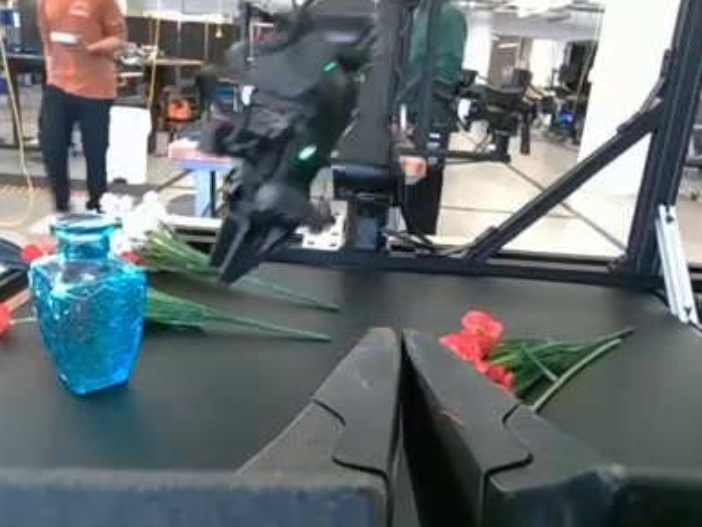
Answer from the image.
Q: What's the biggest dimension of the blue vase, in meters?
A: Roughly 0.134 metres.
Q: how far is it the green stem located at (612, 343) to the blue vase located at (89, 287)
[meters]
A: The distance is about 0.489 metres.
